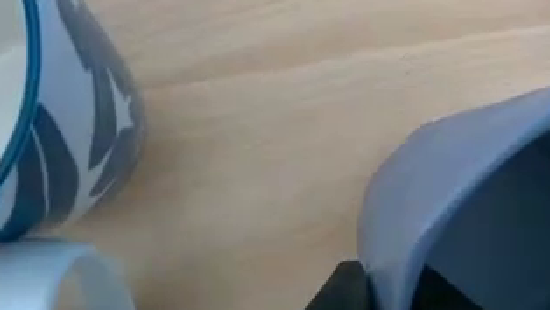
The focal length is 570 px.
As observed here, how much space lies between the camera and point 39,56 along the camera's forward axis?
4.06 inches

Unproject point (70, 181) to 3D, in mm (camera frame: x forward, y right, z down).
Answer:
(132, -46, 6)

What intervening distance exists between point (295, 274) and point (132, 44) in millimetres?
103

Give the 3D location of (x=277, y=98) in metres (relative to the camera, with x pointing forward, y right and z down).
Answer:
(0.212, 0.001, -0.020)

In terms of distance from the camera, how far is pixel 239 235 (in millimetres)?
208

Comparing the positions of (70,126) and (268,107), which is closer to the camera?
(70,126)

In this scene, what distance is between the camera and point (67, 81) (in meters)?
0.113

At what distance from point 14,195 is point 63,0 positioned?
0.039m

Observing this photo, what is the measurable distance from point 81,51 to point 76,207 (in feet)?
0.158

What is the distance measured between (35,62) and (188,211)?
11.3 centimetres

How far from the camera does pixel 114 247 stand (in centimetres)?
21.0

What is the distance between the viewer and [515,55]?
20.9 cm

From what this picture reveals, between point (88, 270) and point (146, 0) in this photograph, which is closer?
point (88, 270)

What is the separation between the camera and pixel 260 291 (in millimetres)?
206

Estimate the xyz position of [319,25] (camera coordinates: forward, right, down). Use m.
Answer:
(0.213, 0.017, -0.048)

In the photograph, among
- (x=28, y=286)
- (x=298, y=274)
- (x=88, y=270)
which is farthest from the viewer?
(x=298, y=274)

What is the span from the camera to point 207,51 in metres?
0.214

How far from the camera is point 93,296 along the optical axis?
0.536 feet

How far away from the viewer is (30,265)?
0.121 m

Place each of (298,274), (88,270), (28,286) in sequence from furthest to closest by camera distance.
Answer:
(298,274)
(88,270)
(28,286)

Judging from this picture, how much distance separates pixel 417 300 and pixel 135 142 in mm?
122

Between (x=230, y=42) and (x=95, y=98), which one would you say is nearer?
(x=95, y=98)

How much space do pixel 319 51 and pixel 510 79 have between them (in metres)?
0.073
